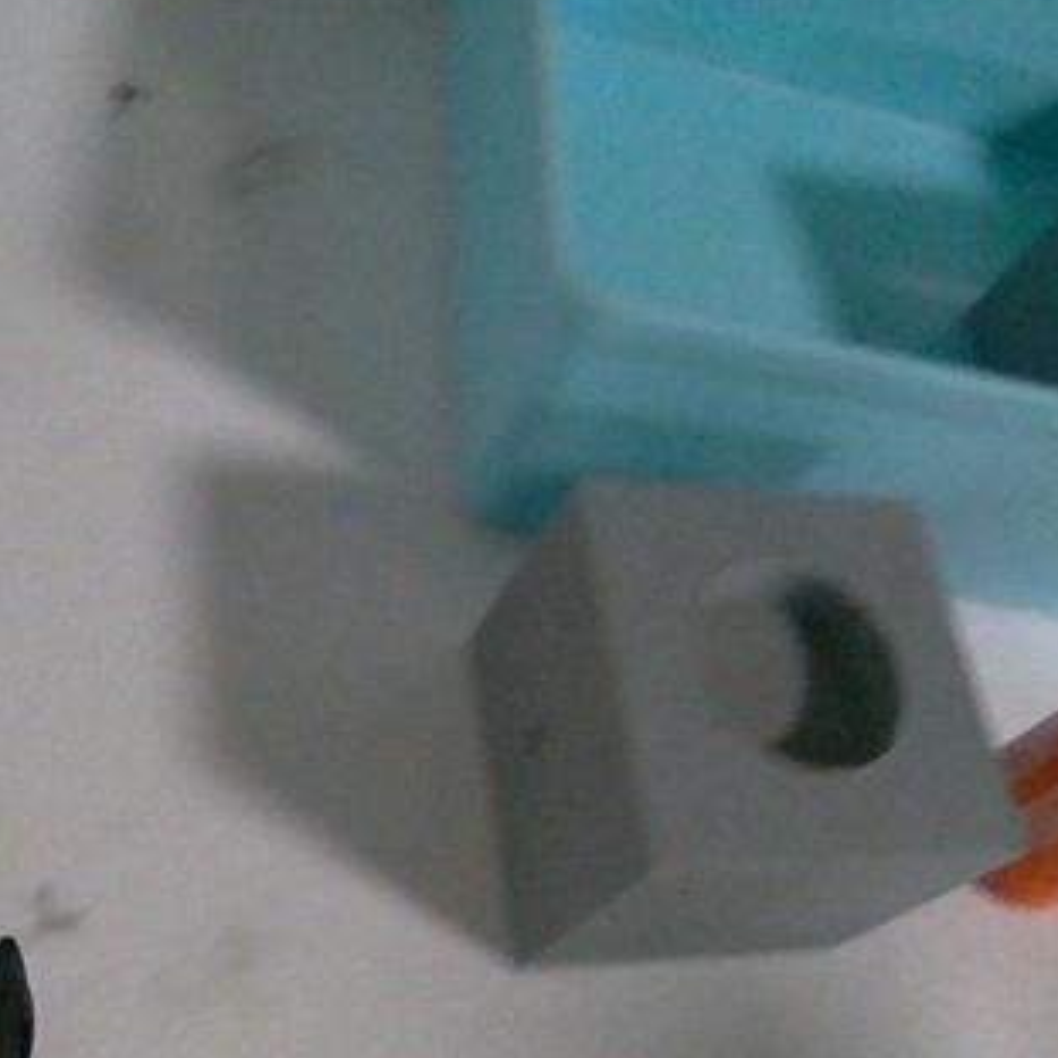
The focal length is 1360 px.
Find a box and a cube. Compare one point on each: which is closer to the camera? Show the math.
Box: pixel (790, 83), depth ≈ 50.9 cm
Cube: pixel (739, 753), depth ≈ 27.5 cm
Compare the depths: 27.5 < 50.9
Closer to the camera: cube
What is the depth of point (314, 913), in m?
0.319
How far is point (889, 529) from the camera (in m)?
0.315
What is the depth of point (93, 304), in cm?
38.0
